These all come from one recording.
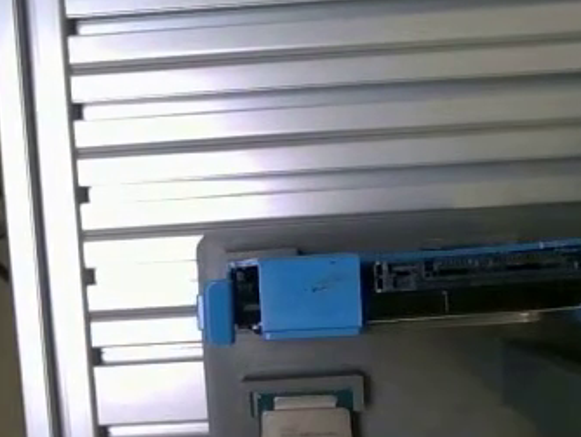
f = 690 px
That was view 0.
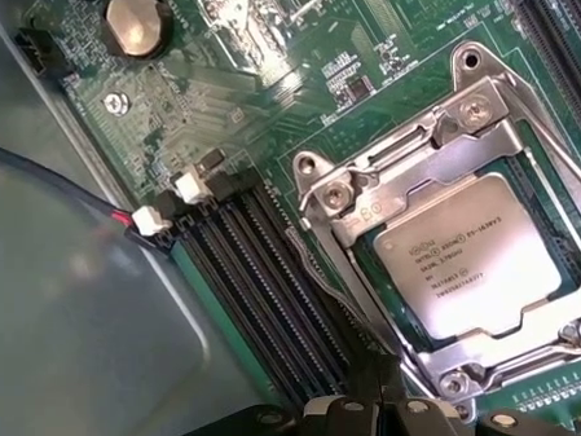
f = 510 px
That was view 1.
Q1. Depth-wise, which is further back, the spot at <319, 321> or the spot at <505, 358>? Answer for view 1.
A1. the spot at <319, 321>

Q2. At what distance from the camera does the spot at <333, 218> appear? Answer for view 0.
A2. 12.9in

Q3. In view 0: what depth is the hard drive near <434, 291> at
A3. 6.9in

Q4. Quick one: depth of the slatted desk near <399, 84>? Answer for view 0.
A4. 13.0in

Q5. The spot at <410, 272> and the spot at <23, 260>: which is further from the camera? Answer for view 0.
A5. the spot at <23, 260>

